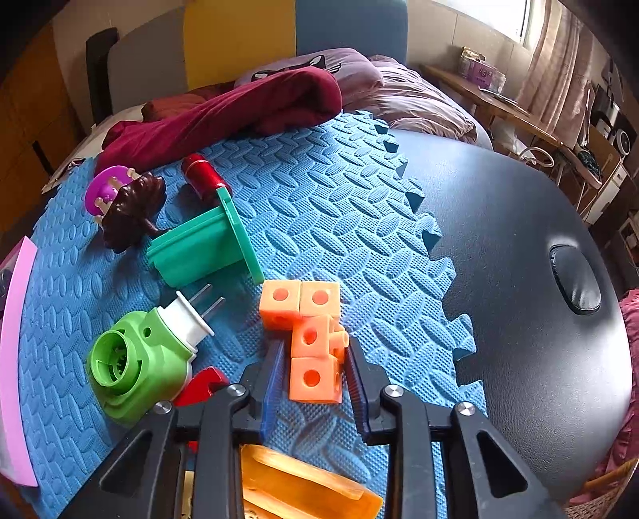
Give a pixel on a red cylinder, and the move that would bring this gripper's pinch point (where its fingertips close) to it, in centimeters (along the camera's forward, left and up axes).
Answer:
(204, 176), offset (3.8, 8.8, 11.7)

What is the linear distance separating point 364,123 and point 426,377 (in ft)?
0.968

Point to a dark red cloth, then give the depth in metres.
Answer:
(224, 112), 0.193 metres

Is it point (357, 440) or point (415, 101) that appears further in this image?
point (415, 101)

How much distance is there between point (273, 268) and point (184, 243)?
0.057 m

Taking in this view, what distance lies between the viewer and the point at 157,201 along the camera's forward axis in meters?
0.145

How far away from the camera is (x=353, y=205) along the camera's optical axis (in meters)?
0.185

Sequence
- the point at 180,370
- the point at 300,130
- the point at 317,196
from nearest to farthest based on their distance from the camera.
the point at 180,370, the point at 317,196, the point at 300,130

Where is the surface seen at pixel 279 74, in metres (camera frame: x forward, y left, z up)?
(0.185, 0.036, 0.210)

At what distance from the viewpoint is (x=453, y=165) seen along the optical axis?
0.250 metres

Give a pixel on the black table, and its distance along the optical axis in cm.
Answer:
(519, 248), 18.4 cm

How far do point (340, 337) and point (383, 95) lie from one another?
1.526ft

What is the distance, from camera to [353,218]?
0.176 metres

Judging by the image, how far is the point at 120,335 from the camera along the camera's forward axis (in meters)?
0.084

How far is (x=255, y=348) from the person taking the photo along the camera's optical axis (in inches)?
4.99

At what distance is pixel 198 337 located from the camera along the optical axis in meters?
0.109

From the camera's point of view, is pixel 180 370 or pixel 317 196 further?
pixel 317 196

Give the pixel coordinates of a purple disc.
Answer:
(104, 188)

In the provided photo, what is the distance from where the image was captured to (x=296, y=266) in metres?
0.153

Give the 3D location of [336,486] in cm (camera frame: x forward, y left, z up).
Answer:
(7.1, -0.9, -8.3)

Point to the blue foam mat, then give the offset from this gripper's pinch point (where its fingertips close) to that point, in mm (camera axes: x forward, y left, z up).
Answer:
(320, 192), offset (61, -4, 106)

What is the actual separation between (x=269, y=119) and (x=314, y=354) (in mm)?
232
